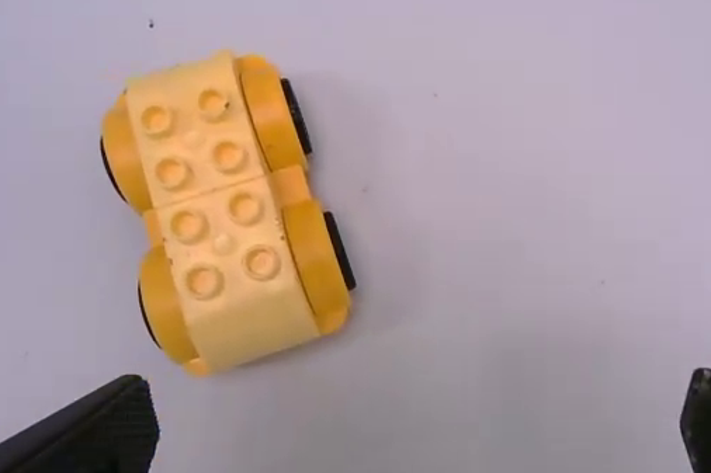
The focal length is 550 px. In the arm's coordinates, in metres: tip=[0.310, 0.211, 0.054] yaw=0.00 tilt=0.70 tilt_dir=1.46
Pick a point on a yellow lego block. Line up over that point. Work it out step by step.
Yellow lego block: pixel (245, 271)
Spot straight below the gripper: (393, 372)
Error right in the picture ~ -0.041 m
Error up in the picture ~ 0.028 m
Picture right, in the arm's axes = (cos(yaw), sin(yaw)) = (cos(0.00), sin(0.00)) = (1.000, 0.000)
Picture up, in the arm's axes = (-sin(yaw), cos(yaw)) = (0.000, 1.000)
Move = error right * picture right + error up * picture up = -0.041 * (1.000, 0.000) + 0.028 * (0.000, 1.000) = (-0.041, 0.028) m
Goal = tip + move = (0.310, 0.211) + (-0.041, 0.028) = (0.269, 0.239) m
Distance to move = sqrt((-0.041)**2 + 0.028**2) = 0.050 m
Lined up to begin with (within 0.02 m)? 0.050 >= 0.02, so no
